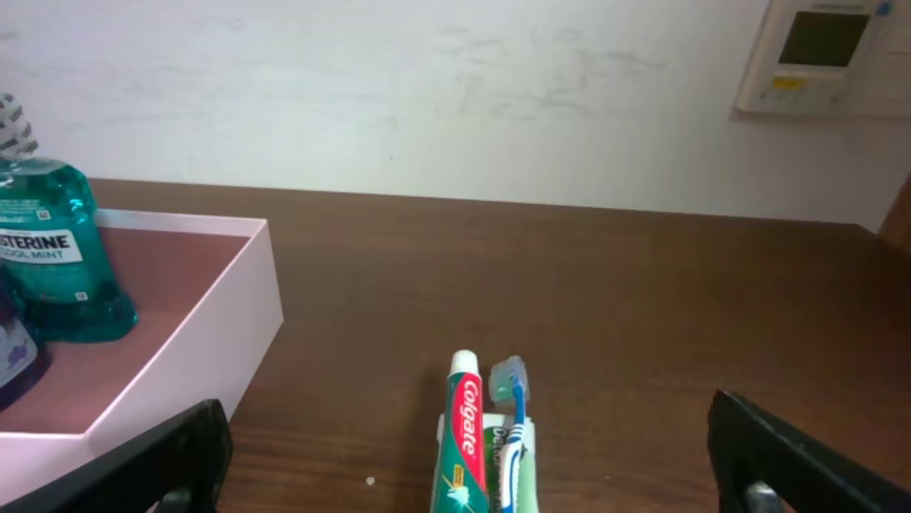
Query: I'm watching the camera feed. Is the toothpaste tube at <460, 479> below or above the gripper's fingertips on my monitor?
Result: below
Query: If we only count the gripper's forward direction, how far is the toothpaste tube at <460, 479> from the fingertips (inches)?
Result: approx. 3.2 in
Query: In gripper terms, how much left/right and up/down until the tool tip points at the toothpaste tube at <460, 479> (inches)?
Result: right by 0.2 in, then down by 4.5 in
